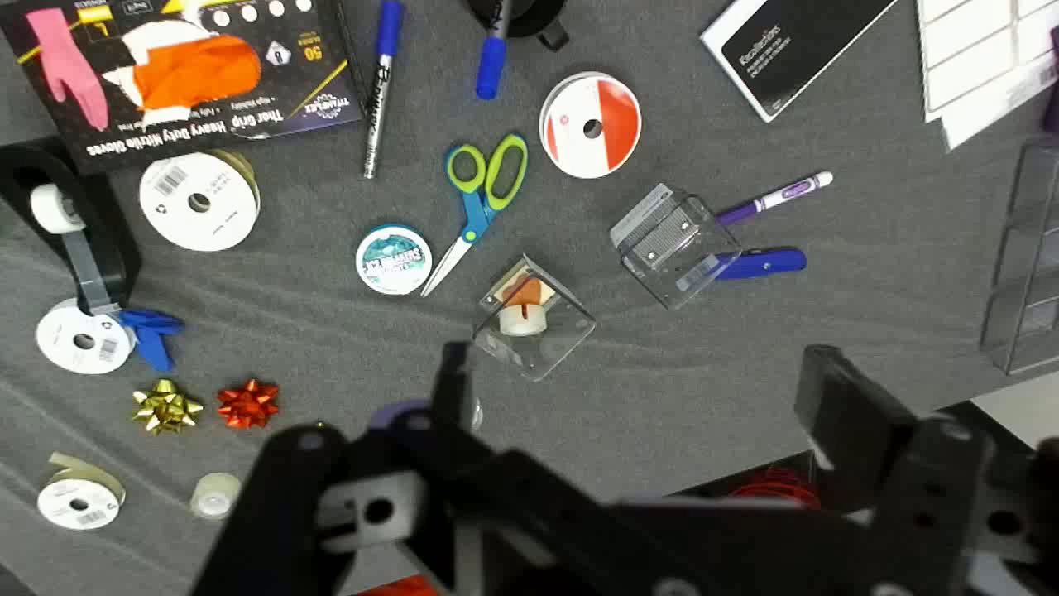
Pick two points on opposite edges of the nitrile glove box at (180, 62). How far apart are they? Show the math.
True span ≈ 23.9 cm
Endpoints: (35, 90), (343, 32)
Apparent span = √((343 − 35)² + (90 − 32)²) = 313 px
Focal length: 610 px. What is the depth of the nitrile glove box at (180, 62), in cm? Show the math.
Depth = focal length × true span ÷ apparent span = 610 × 23.9 ÷ 313 = 46.6 cm
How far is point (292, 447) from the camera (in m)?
0.10
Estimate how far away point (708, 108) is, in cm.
65.1
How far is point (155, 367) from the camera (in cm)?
66.0
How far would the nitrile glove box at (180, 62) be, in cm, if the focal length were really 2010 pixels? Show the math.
Depth = focal length × true span ÷ apparent span = 2010 × 23.9 ÷ 313 = 153.5 cm
